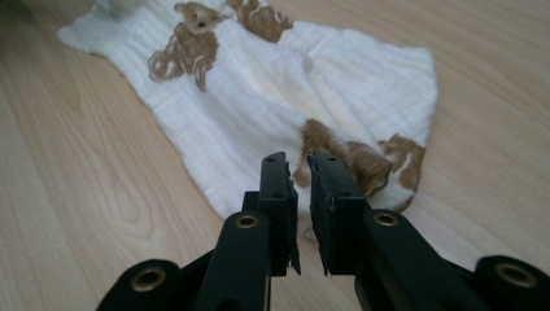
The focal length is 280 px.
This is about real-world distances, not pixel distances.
A straight line from pixel (x=532, y=255) to pixel (x=39, y=241) would be 25 centimeters long.
Along the camera's viewing axis, pixel (x=182, y=68) is 20 centimeters out.
Of the pair pixel (x=70, y=169) and pixel (x=292, y=39), the one farther out is pixel (x=292, y=39).
Of the pair pixel (x=463, y=93) and pixel (x=39, y=241), the one farther out is pixel (x=463, y=93).
Looking through the camera, pixel (x=279, y=121) is about 15 centimeters away.
A string stretched from pixel (x=463, y=93) to pixel (x=182, y=68) would measure 19 centimeters.
